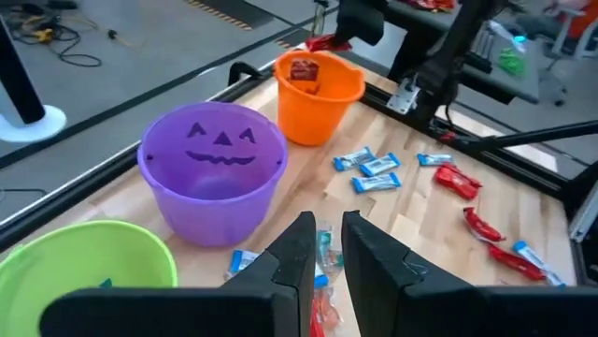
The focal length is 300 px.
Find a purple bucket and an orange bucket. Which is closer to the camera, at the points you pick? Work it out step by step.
Purple bucket: pixel (212, 150), depth ≈ 47.1 cm
Orange bucket: pixel (310, 112), depth ≈ 52.5 cm
Comparison: 47.1 < 52.5
Closer to the camera: purple bucket
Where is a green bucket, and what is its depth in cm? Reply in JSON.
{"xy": [92, 252], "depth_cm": 30.6}
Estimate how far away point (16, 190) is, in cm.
129.8
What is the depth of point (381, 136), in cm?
68.7
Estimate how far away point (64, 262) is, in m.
0.29
